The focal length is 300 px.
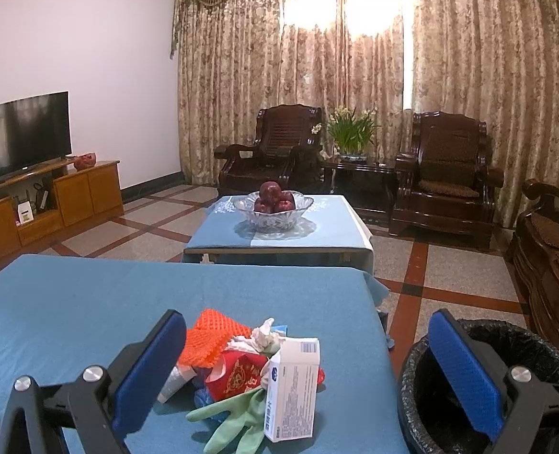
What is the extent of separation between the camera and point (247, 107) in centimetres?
330.3

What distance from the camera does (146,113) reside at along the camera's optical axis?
3381mm

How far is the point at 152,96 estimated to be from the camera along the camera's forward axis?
338.9 centimetres

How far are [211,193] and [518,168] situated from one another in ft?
10.988

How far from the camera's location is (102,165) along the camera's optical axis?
260.8 centimetres

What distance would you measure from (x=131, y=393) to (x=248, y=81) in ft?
11.794

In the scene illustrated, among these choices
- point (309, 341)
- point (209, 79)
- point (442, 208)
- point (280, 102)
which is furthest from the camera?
point (209, 79)

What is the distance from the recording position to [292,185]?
97.09 inches

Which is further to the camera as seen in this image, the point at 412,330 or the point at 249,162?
the point at 249,162

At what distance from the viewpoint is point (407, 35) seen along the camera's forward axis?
218.8 centimetres

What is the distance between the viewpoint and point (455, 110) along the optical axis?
87.23 inches

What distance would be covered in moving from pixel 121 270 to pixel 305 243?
54.7 centimetres

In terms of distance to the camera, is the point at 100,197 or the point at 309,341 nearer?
the point at 309,341

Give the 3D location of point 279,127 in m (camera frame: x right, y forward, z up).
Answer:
(-0.008, 2.955, 1.036)

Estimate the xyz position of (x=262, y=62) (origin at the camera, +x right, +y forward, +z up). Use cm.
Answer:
(-23.6, 301.7, 188.5)

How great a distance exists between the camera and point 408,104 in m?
2.438

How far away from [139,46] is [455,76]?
3.671m

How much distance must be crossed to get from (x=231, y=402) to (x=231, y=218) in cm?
82.5

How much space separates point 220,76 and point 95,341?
3594 millimetres

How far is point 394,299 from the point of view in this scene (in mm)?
1369

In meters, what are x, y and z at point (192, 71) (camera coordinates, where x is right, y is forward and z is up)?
(-1.231, 3.517, 2.117)

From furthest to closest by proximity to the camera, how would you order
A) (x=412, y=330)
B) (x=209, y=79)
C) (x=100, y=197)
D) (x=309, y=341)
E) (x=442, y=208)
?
(x=209, y=79) > (x=100, y=197) > (x=442, y=208) > (x=412, y=330) > (x=309, y=341)

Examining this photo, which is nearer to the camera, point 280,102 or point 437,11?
point 437,11
